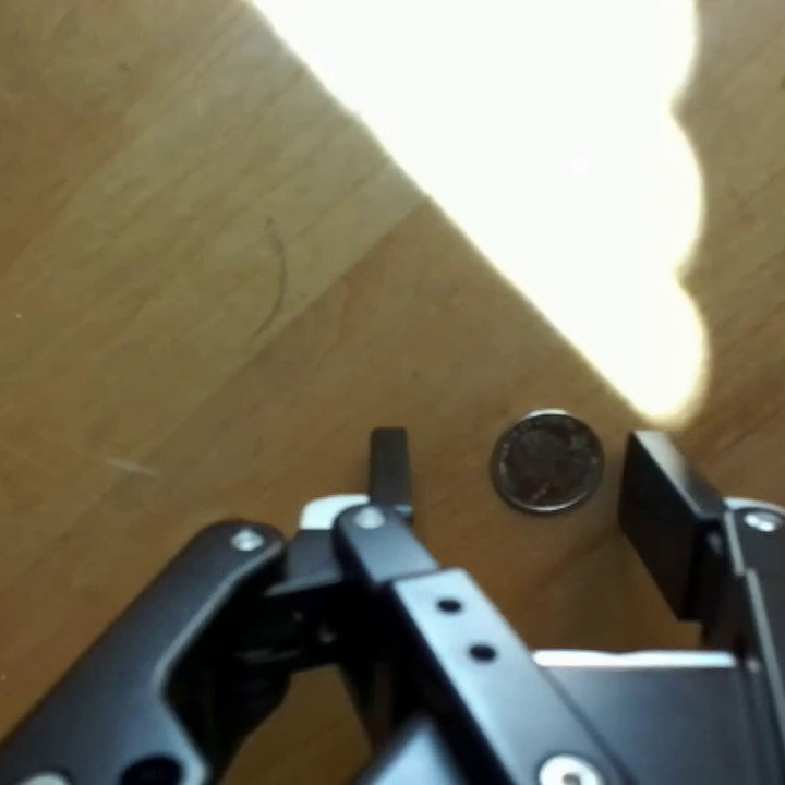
the coin at (548, 454) depth estimate (centimetres): 17
